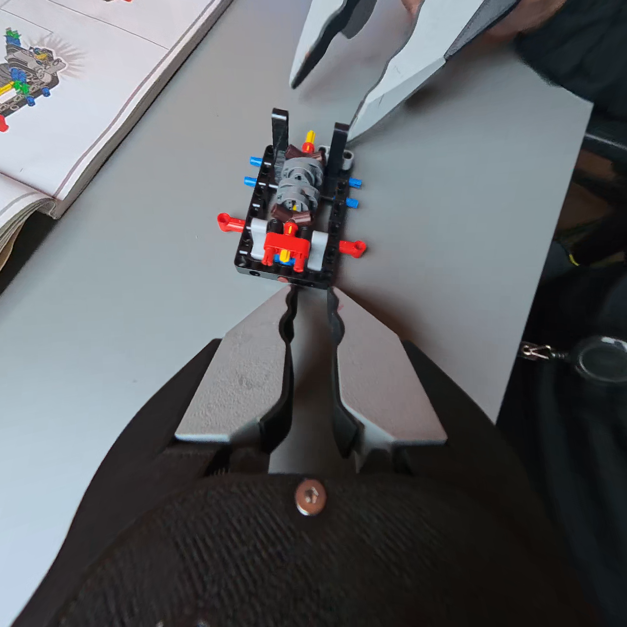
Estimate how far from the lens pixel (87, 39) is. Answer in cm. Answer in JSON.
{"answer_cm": 17.7}
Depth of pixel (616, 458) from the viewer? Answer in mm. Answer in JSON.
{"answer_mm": 150}
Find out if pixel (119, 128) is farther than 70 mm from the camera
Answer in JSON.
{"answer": true}
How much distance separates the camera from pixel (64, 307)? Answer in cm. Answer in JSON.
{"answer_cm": 13.9}
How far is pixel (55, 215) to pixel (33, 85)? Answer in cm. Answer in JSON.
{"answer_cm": 9.3}
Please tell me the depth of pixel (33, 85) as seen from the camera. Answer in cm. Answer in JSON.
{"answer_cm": 16.4}
